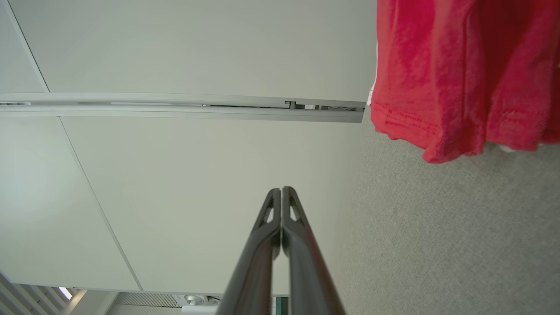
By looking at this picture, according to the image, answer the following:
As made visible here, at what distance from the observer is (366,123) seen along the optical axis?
0.371 meters

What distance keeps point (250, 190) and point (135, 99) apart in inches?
18.86

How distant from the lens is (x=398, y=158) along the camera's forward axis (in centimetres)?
24.4

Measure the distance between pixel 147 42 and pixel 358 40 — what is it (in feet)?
1.943

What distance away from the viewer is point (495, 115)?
104mm

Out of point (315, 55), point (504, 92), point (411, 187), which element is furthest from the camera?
point (315, 55)

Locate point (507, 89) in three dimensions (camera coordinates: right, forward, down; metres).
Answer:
(0.108, 0.096, -0.040)

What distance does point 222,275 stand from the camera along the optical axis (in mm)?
1011

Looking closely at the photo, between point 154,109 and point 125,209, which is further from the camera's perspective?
point 125,209

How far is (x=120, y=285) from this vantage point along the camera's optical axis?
3.490ft

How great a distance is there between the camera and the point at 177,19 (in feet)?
1.863

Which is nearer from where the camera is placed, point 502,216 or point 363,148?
point 502,216

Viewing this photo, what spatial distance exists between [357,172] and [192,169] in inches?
23.75

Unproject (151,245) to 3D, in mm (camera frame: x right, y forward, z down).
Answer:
(-567, 942, 312)

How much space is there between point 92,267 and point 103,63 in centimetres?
95.2

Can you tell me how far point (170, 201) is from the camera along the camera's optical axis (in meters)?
0.839

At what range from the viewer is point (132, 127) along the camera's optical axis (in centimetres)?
71.3
